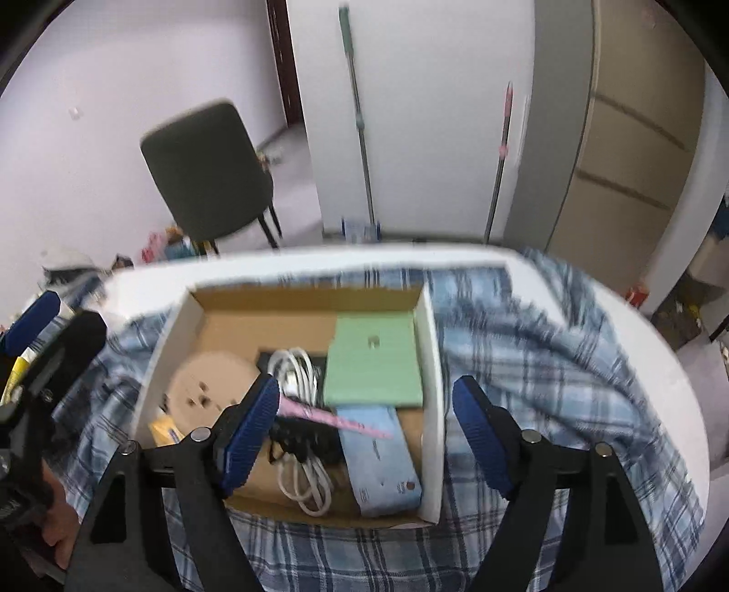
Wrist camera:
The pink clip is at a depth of 17 cm.
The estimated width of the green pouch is 7 cm.
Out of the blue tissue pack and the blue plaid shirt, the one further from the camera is the blue plaid shirt.
